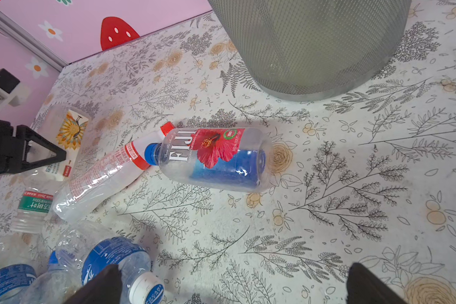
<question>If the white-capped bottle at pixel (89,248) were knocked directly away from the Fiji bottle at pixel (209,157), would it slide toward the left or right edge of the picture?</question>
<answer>left</answer>
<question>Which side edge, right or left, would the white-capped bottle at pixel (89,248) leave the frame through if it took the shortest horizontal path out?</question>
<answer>left</answer>
